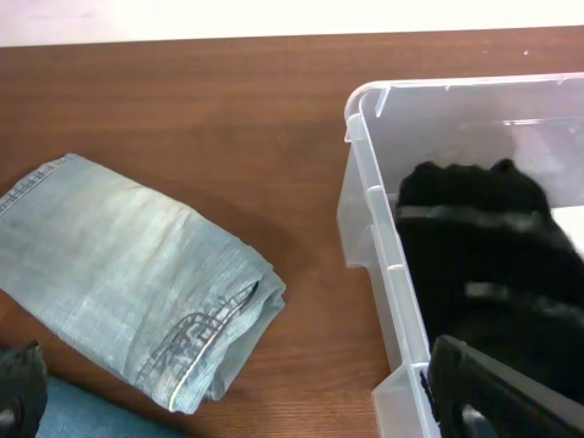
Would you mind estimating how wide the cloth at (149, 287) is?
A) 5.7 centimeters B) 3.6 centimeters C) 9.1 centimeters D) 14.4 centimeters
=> D
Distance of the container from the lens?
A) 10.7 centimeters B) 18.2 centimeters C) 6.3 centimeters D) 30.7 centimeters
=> D
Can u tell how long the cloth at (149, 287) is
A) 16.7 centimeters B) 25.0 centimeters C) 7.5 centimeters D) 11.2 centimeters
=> B
